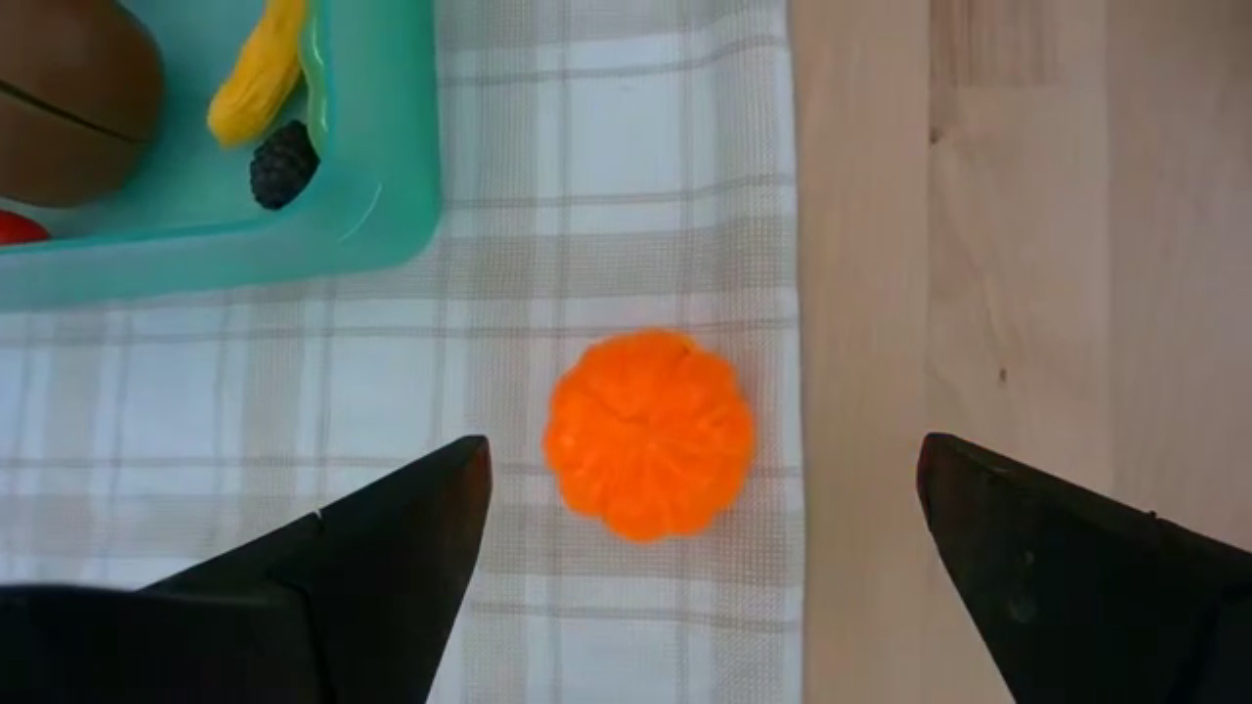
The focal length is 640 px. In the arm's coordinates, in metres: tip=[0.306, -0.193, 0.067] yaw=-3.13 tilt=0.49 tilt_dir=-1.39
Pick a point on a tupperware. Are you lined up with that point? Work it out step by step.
Tupperware: at (372, 186)
Where the gripper would land: (691, 464)
Offset right in the image ≈ -0.070 m
Offset up in the image ≈ 0.063 m
Image right, in the arm's axes = (cos(yaw), sin(yaw)) = (cos(-3.13), sin(-3.13)) = (-1.000, -0.012)
Image up, in the arm's axes = (-sin(yaw), cos(yaw)) = (0.012, -1.000)
Move = offset right * image right + offset up * image up = -0.070 * (-1.000, -0.012) + 0.063 * (0.012, -1.000) = (0.071, -0.062) m
New position = tip + move = (0.306, -0.193) + (0.071, -0.062) = (0.377, -0.255) m
Length of the move = sqrt(0.071^2 + (-0.062)^2) = 0.094 m
Lined up (within 0.02 m)? 0.094 >= 0.02, so no
